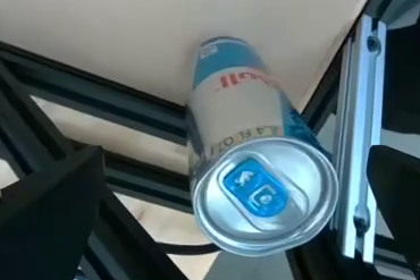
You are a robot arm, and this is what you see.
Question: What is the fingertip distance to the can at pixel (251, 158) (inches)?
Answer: around 1.5 inches

